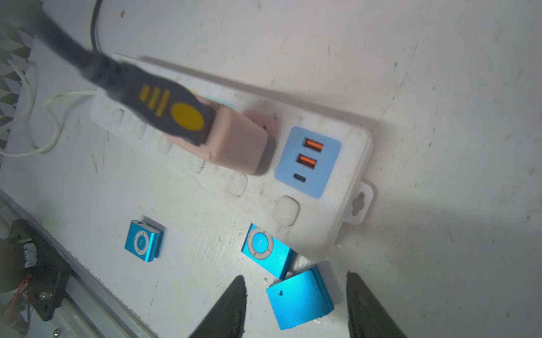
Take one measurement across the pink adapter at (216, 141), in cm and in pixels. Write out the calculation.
Physical size ≈ 2.7 cm
Endpoints: (206, 161), (233, 110)
Apparent size = √((233 - 206)² + (161 - 110)²) = 58 px
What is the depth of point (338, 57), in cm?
14.6
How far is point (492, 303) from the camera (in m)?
0.100
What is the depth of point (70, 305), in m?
0.238
